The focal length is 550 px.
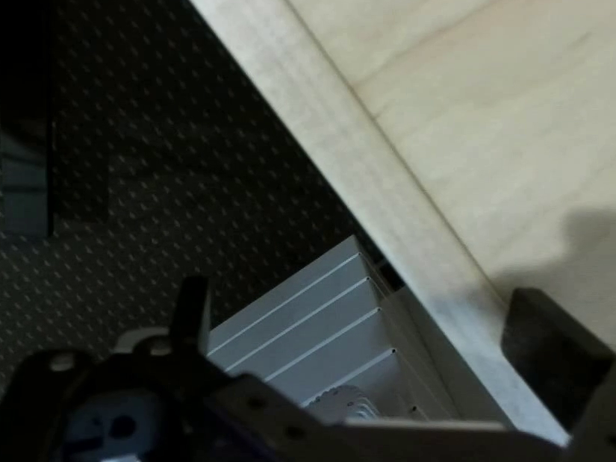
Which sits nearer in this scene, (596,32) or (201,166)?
(596,32)

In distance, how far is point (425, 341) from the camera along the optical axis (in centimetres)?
66.5

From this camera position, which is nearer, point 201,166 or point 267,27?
point 267,27

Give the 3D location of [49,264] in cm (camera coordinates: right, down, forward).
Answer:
(-45.1, 5.9, 92.4)

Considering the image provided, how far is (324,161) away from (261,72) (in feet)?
0.099

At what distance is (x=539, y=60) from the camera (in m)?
0.153

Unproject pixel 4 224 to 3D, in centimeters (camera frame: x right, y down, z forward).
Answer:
(-52.0, -1.2, 90.0)

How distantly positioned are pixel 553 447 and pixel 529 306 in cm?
6.4

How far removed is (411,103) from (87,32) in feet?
2.571

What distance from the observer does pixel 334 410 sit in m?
0.345

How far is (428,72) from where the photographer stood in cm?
15.3

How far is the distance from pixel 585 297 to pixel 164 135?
0.769 m

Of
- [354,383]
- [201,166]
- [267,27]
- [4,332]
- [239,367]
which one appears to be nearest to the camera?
[267,27]

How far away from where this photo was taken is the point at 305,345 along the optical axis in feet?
1.840

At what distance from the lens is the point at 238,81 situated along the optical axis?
834mm

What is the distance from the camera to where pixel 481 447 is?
9.4 cm

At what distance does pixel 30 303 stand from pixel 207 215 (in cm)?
37.0

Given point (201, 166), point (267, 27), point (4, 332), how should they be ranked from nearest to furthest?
point (267, 27) < point (201, 166) < point (4, 332)

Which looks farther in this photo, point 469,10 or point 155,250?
point 155,250

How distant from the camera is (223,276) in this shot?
3.064 ft

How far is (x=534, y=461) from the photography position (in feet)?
0.300

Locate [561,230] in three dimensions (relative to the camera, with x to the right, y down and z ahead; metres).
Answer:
(0.075, 0.000, 0.169)

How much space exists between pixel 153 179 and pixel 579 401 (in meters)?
0.819
